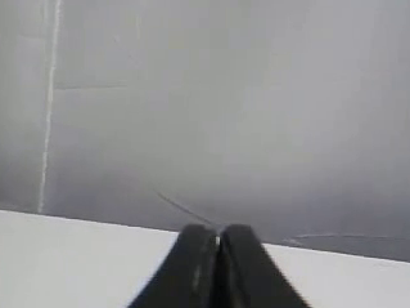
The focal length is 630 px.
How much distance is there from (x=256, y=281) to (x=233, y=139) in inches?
29.15

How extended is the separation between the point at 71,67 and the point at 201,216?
0.264m

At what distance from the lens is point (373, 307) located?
628 mm

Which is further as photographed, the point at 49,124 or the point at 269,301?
the point at 49,124

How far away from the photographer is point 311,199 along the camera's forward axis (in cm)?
83.8

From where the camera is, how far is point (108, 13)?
809 millimetres

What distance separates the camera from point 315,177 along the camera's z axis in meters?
0.829

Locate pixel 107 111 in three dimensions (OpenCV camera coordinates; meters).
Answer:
(-0.131, -0.057, 0.848)

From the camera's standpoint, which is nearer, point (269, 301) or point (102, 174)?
point (269, 301)

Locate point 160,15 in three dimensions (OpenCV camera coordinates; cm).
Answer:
(-5.7, -17.6, 80.1)

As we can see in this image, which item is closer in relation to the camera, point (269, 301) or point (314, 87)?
point (269, 301)

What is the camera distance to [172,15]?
0.799 metres

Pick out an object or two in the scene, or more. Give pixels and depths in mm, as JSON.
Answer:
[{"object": "white curtain", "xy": [312, 36], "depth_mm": 781}]

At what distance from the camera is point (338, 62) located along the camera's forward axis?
2.575 ft

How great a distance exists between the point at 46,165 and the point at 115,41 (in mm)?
201

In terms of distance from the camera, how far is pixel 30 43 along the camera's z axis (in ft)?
2.713

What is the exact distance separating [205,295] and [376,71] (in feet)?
2.405

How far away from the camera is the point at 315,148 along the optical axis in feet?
2.686
